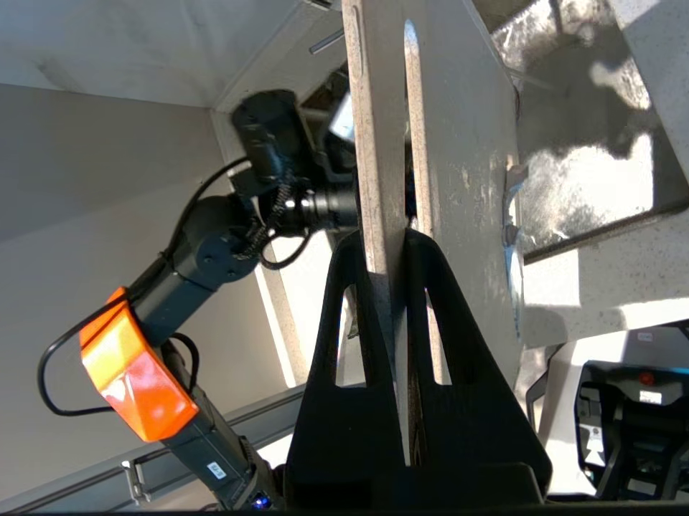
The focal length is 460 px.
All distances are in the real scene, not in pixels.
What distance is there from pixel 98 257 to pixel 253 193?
48.2 centimetres

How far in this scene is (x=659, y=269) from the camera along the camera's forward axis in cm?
45.6

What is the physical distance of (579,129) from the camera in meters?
0.51

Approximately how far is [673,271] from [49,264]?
0.82 metres

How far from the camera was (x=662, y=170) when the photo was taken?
45.1 cm

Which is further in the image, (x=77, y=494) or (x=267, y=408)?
(x=267, y=408)

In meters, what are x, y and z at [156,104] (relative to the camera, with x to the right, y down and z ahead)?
(-0.386, -0.314, 0.931)

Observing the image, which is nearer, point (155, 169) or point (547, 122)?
point (547, 122)

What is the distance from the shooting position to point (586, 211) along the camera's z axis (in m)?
0.50

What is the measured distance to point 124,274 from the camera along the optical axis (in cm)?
77.1

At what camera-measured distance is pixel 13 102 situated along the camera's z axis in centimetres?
73.8

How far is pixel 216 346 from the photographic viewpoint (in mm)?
843

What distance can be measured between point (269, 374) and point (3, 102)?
65.1 centimetres

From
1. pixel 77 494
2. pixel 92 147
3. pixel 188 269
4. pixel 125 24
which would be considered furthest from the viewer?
pixel 92 147

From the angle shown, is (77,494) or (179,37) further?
(179,37)

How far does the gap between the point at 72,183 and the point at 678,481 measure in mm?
1354

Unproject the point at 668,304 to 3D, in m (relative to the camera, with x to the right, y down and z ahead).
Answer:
(0.321, 0.046, 0.453)

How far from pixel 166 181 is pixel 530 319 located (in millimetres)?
697

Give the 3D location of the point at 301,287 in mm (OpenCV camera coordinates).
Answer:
(-88, 60, 929)

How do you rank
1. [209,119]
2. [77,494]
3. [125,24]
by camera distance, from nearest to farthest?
1. [77,494]
2. [125,24]
3. [209,119]

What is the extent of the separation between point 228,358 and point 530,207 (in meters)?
0.59

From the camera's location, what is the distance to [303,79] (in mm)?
858

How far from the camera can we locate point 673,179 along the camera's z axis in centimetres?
44.4
